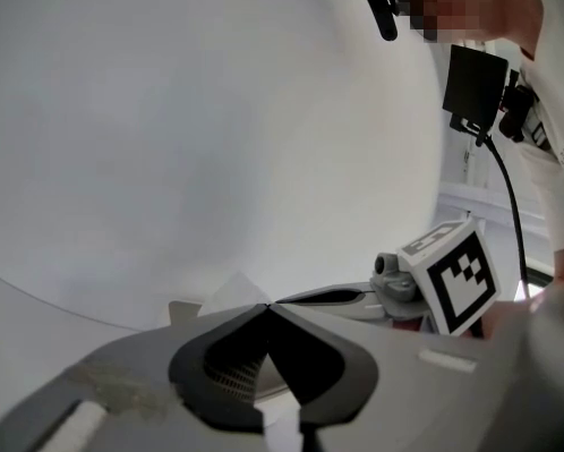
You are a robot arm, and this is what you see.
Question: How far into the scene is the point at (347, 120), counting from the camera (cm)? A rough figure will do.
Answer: About 29 cm

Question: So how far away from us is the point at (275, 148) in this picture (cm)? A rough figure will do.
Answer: About 21 cm

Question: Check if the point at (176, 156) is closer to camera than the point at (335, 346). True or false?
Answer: False

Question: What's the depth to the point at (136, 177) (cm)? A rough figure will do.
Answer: About 14 cm

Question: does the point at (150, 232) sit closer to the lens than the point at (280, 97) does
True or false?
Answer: True

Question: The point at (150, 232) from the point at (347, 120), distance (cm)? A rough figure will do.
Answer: About 37 cm

